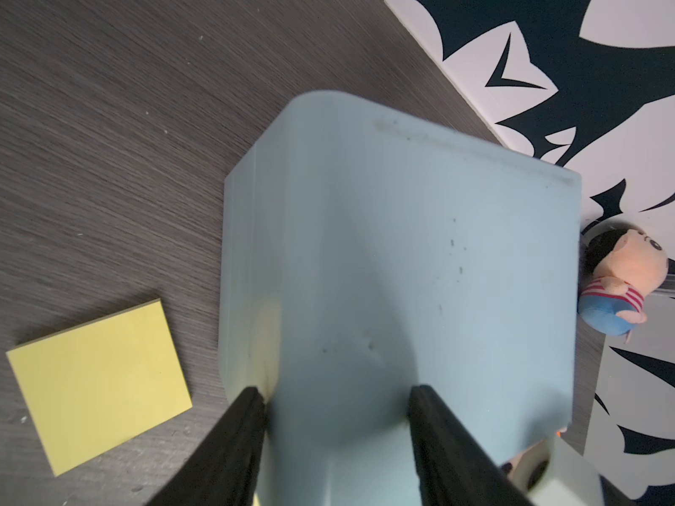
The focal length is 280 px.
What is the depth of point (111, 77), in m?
0.185
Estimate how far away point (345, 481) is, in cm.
7.8
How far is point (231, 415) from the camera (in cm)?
7.8
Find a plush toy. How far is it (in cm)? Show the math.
Position in the image: (626, 260)
Endpoints: (616, 335), (631, 229)
Span in pixels = sqrt((631 - 616)^2 + (335 - 229)^2) = 107 px
Actual span ≈ 16.8 cm
Distance = focal length * actual span / span in pixels = 280 * 16.8 / 107 = 44.0 cm
